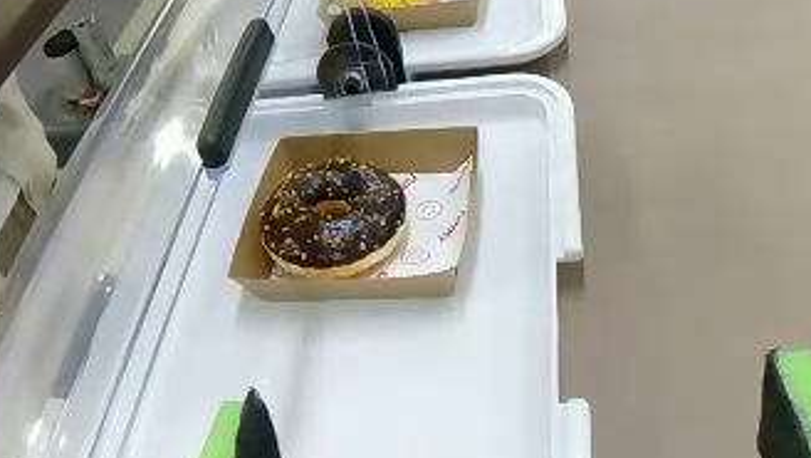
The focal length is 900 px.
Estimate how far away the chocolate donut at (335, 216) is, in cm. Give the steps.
Real span ≈ 9.0 cm
Opposite edges: (263, 219), (404, 219)
Apparent span = 404 - 263 = 141 px
Depth = focal length · real span / apparent span = 900 · 9.0 / 141 = 57.4 cm
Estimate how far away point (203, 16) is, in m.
0.476
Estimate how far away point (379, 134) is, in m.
0.603
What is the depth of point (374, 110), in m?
0.639
